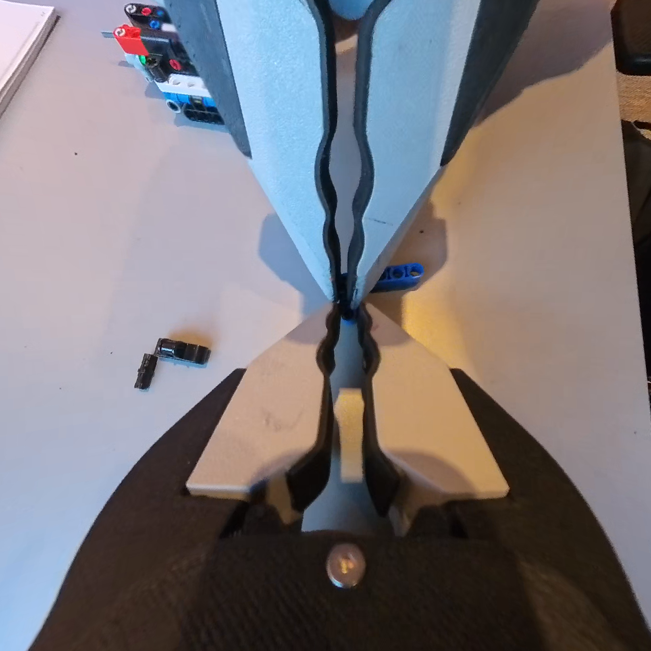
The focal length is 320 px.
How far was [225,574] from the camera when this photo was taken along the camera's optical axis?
0.159ft

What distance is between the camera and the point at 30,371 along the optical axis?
0.536ft

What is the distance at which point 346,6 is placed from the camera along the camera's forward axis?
9.9 centimetres

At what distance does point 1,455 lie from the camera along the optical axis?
0.503 ft

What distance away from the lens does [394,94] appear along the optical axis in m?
0.088

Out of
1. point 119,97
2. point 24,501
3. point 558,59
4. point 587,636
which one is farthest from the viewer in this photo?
point 119,97

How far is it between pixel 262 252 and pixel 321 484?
0.400 feet

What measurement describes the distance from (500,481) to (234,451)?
56 millimetres

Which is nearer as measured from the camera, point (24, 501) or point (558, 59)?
point (24, 501)

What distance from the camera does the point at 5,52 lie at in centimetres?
21.8

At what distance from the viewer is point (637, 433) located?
0.125 metres

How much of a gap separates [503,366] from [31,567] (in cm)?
21.6

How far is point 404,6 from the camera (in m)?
0.078

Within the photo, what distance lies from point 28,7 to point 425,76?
0.941 feet

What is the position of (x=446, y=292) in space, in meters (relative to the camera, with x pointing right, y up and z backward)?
(0.059, 0.016, -0.152)

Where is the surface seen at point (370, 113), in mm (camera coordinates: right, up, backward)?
(13, 58, -91)

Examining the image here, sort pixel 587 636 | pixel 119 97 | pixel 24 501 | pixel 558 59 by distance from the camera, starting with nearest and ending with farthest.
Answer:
pixel 587 636
pixel 24 501
pixel 558 59
pixel 119 97

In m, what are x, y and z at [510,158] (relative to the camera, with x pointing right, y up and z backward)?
(0.098, 0.087, -0.167)

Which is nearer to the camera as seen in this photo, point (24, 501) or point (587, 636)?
point (587, 636)

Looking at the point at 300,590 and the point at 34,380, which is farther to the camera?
the point at 34,380

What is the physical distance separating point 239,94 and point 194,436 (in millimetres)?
91

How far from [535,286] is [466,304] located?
0.034 m

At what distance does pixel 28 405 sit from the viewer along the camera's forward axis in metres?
0.158
